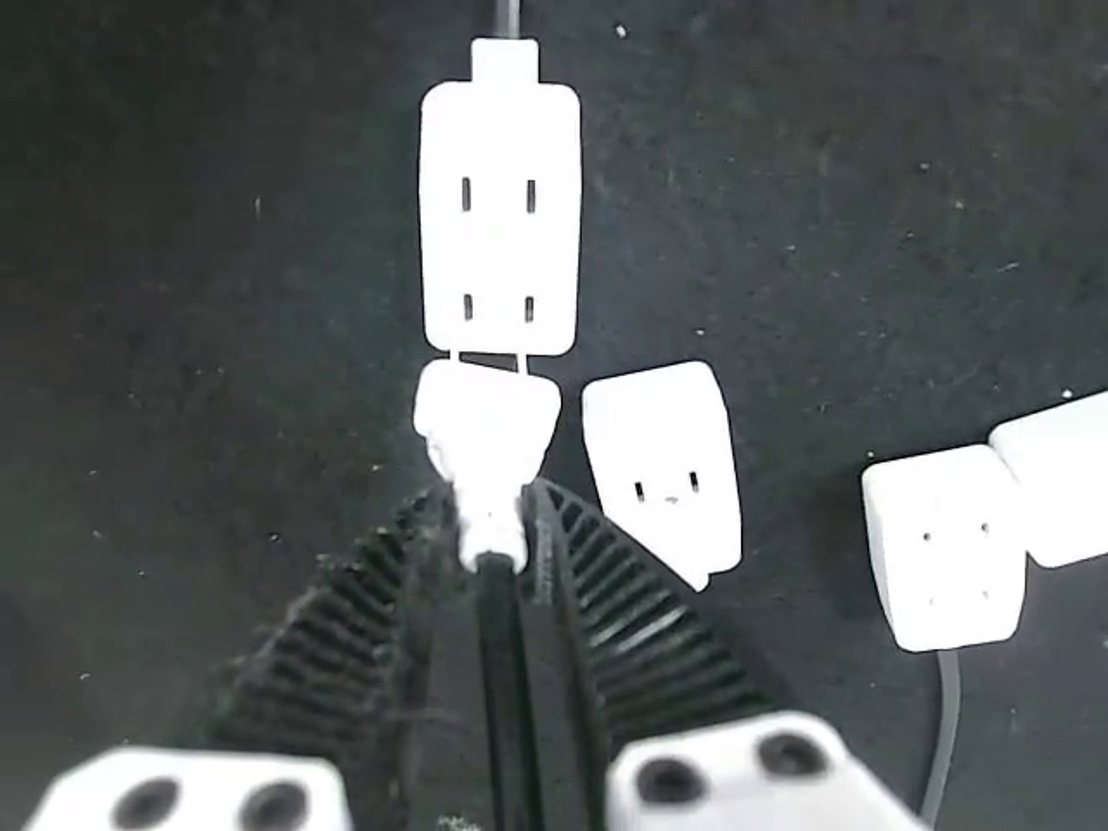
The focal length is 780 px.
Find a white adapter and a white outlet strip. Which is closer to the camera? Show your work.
White adapter: pixel (662, 468), depth ≈ 16.9 cm
White outlet strip: pixel (502, 189), depth ≈ 14.3 cm
Compare the depths: 14.3 < 16.9
Closer to the camera: white outlet strip
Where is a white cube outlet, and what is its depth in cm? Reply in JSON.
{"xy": [944, 547], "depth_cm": 17.6}
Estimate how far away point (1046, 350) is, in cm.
17.4
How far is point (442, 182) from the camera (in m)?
0.143
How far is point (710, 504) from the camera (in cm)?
17.4
